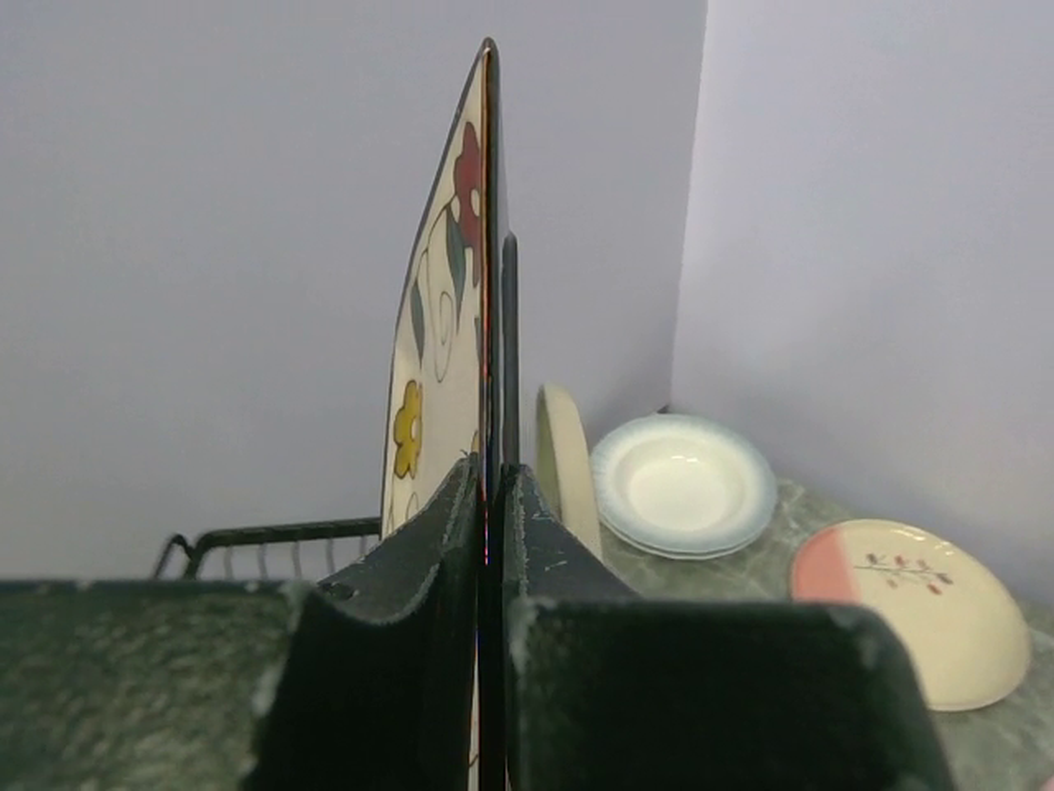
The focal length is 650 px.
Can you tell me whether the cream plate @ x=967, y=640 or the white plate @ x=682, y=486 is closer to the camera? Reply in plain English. Looking at the cream plate @ x=967, y=640 and the white plate @ x=682, y=486, the camera sits closer to the cream plate.
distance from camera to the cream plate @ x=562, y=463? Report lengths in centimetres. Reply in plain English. From where the picture was taken, the cream plate @ x=562, y=463 is about 26.4 cm away.
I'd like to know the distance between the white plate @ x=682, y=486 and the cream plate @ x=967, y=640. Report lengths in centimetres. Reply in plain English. The Euclidean distance from the white plate @ x=682, y=486 to the cream plate @ x=967, y=640 measures 30.7 cm.
